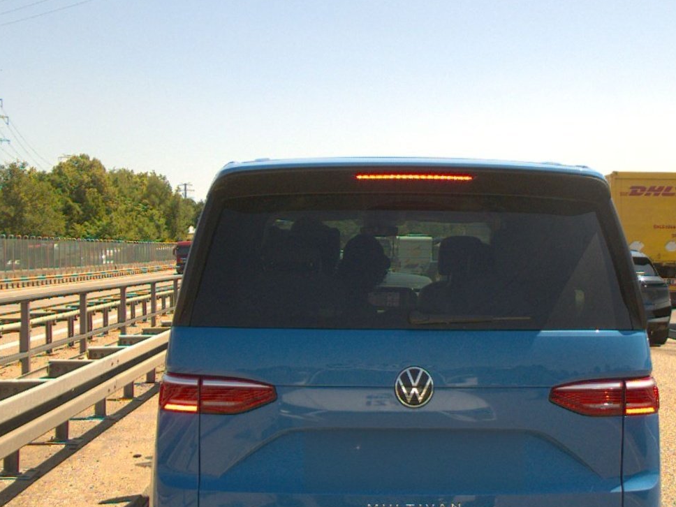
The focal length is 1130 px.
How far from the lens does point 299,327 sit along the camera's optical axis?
3795mm

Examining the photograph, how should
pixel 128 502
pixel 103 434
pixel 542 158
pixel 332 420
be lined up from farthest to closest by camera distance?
1. pixel 103 434
2. pixel 128 502
3. pixel 542 158
4. pixel 332 420

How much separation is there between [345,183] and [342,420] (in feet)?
2.53

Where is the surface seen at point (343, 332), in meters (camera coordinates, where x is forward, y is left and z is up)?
(3.76, -0.02, -0.25)

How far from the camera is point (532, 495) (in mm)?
3745

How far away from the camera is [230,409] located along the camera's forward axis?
380cm

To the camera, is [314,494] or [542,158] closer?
[314,494]

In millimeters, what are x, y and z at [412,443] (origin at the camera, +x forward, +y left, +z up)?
(3769, -249, -605)

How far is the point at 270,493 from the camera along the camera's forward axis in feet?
12.3

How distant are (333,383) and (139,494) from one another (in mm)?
3630

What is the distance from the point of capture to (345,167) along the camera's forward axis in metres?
3.77

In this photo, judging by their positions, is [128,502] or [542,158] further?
[128,502]

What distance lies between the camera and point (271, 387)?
3.71 metres

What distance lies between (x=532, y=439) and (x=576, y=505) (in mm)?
252

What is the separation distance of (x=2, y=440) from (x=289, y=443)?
2820mm

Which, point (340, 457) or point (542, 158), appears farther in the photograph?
point (542, 158)

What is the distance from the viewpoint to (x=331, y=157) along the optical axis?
436 cm

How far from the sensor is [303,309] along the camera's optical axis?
3802 millimetres

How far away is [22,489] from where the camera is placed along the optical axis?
23.4ft

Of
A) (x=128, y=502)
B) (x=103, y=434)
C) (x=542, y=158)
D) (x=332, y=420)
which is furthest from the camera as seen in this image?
(x=103, y=434)

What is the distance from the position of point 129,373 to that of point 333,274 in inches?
226

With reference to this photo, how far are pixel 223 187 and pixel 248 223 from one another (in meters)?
0.16

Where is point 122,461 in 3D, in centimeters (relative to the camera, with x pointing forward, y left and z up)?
(797, 151, -140)
